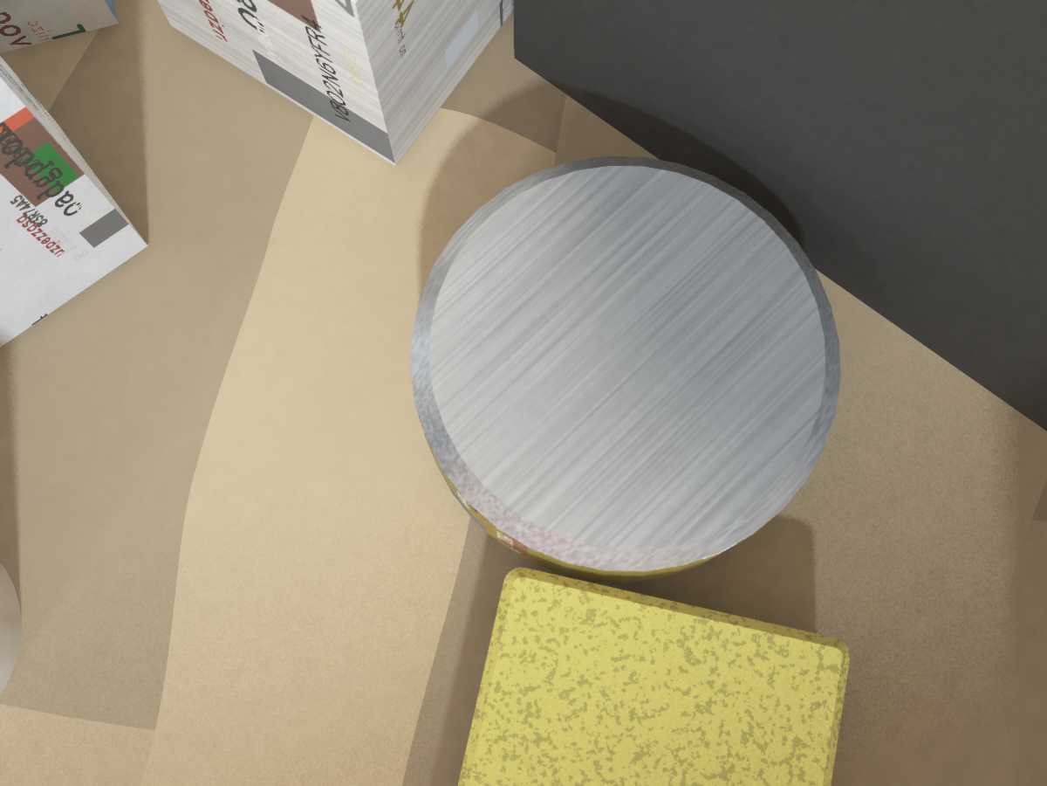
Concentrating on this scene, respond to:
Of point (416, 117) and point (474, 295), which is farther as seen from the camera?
point (416, 117)

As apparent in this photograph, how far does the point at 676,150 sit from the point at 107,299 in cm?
13.4

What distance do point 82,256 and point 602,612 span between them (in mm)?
136

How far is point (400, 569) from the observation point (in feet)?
0.802

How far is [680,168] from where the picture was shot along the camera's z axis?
0.231m

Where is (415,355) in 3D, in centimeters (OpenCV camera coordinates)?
(-2.1, -0.7, 22.2)

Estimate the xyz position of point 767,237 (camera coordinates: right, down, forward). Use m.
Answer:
(0.049, -0.031, 0.225)

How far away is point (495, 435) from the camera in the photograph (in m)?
0.216

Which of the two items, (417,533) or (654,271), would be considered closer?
(654,271)

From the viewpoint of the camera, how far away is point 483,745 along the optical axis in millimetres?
211

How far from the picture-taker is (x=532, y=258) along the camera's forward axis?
0.224m

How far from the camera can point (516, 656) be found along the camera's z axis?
21.4 cm

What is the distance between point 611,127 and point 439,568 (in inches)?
4.38

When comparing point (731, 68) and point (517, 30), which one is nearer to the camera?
point (731, 68)

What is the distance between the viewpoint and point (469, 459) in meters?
0.215

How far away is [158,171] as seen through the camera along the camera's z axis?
26.6 centimetres

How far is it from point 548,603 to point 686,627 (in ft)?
0.087
